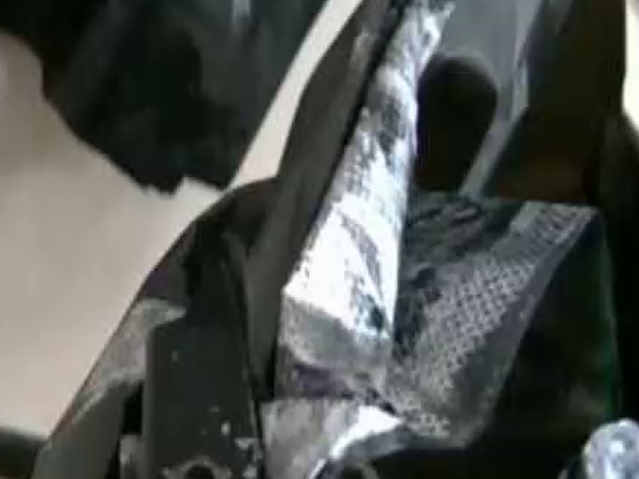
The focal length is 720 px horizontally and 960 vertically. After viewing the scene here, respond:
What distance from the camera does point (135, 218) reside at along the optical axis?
61.1cm

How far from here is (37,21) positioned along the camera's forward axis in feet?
1.350

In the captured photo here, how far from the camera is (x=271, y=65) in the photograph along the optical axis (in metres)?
0.463

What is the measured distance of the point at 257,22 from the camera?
0.438 m

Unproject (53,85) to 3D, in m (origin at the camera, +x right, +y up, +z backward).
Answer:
(-0.157, 0.070, -0.410)

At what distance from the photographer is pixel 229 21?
42.6cm

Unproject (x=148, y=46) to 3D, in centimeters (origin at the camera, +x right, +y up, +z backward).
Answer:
(-9.8, 8.4, -40.9)

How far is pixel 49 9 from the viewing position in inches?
15.92

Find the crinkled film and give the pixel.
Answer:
[403, 277]

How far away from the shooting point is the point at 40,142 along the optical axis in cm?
53.0

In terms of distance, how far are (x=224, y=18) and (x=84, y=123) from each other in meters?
0.095

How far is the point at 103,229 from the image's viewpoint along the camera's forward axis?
0.602 meters
